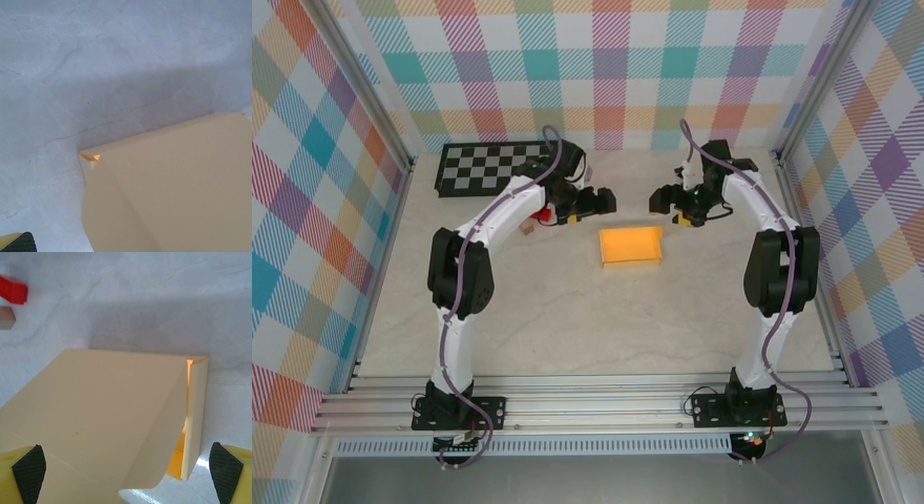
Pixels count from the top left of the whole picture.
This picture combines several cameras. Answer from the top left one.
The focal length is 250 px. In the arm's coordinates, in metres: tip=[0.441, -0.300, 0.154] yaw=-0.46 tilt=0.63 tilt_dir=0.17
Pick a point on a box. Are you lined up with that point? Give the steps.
Box: pixel (214, 201)
Going straight down, the gripper lands at: (67, 181)
Error right in the picture ≈ 0.068 m
Error up in the picture ≈ -0.003 m
Picture right, in the arm's axes = (cos(yaw), sin(yaw)) = (cos(-0.46), sin(-0.46)) = (0.896, -0.444)
Picture up, in the arm's axes = (-sin(yaw), cos(yaw)) = (0.444, 0.896)
Move = error right × picture right + error up × picture up = 0.068 × (0.896, -0.444) + (-0.003) × (0.444, 0.896) = (0.060, -0.033) m
New position = tip + move = (0.441, -0.300) + (0.060, -0.033) = (0.501, -0.333) m
Distance to move = √(0.060² + (-0.033)²) = 0.068 m
Lined up (within 0.02 m)? 0.068 ≥ 0.02, so no
